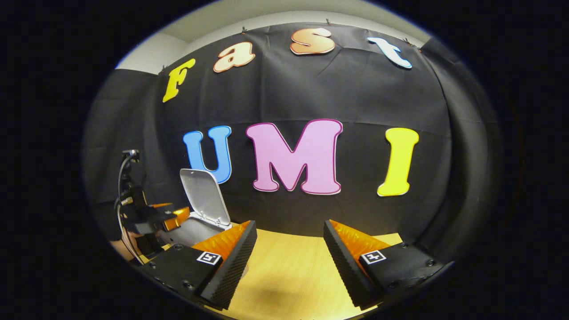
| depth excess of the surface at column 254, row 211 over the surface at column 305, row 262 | 0.196 meters. |
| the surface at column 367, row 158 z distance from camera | 0.460 meters. |
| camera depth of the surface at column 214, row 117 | 0.564 meters. |
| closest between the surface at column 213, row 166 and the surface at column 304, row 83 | The surface at column 304, row 83. |
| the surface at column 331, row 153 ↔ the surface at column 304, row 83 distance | 0.313 meters. |
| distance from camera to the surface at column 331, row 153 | 0.486 meters. |
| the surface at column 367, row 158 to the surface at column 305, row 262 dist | 0.555 meters. |
